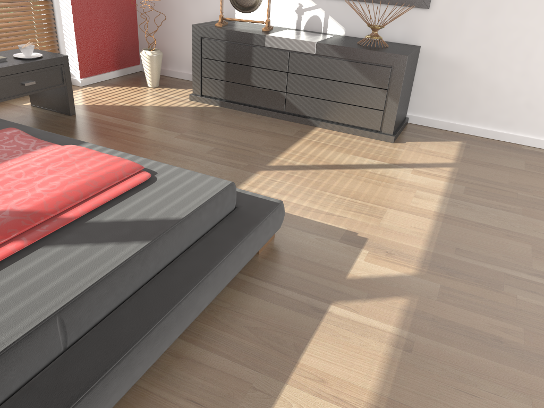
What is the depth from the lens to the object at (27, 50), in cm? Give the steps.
Edges: (18, 47), (34, 47)
Real size across the view ≈ 10.9 cm
Size in pixels = 34 - 18 = 16 px
Focal length ≈ 470 px
Distance from the camera = focal length * real size / size in pixels = 470 * 10.9 / 16 = 320.2 cm
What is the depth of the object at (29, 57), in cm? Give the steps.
Edges: (13, 56), (42, 55)
Real size across the view ≈ 19.9 cm
Size in pixels = sqrt((42 - 13)^2 + (56 - 55)^2) = 29 px
Distance from the camera = focal length * real size / size in pixels = 470 * 19.9 / 29 = 322.5 cm
